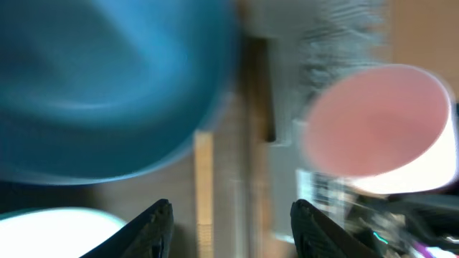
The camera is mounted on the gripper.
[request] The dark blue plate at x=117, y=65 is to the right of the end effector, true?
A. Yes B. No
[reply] B. No
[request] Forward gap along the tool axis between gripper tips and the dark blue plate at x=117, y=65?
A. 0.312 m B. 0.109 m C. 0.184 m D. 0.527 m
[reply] B. 0.109 m
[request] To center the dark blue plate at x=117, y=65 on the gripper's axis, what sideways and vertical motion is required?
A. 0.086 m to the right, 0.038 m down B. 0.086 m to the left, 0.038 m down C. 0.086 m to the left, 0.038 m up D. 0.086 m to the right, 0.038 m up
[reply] C. 0.086 m to the left, 0.038 m up
